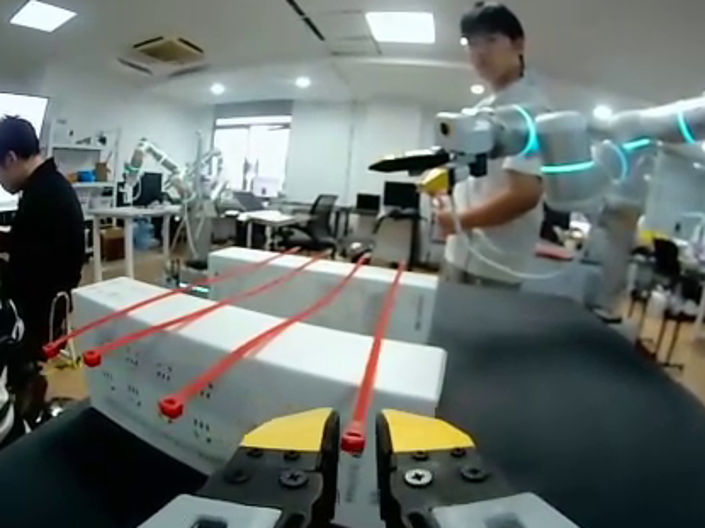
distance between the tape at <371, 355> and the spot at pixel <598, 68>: 4.2 metres
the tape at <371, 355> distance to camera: 0.2 metres
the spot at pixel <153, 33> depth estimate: 2.7 metres
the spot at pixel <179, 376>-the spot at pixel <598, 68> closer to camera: the spot at pixel <179, 376>
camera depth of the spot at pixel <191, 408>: 0.2 metres
